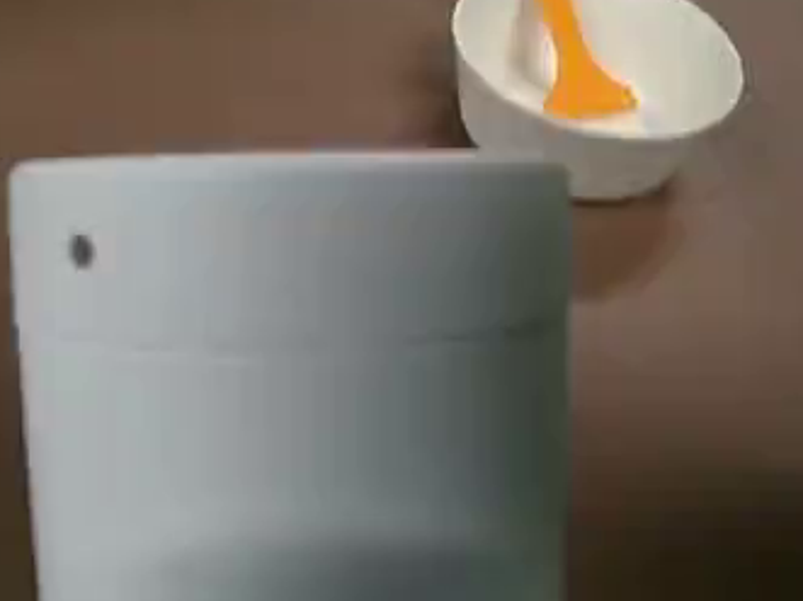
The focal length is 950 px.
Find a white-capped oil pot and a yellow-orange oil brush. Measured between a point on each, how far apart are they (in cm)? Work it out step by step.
White-capped oil pot: at (292, 459), depth ≈ 8.1 cm
Yellow-orange oil brush: at (578, 61), depth ≈ 39.6 cm
Gap across the image ≈ 15.1 cm
Depth gap = 39.6 - 8.1 = 31.5 cm
Straight-line distance = sqrt(gap across the image^2 + depth gap^2) = sqrt(15.1^2 + 31.5^2) = 34.9 cm
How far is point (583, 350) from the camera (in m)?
0.337
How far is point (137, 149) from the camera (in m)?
0.375
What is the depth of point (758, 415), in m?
0.328
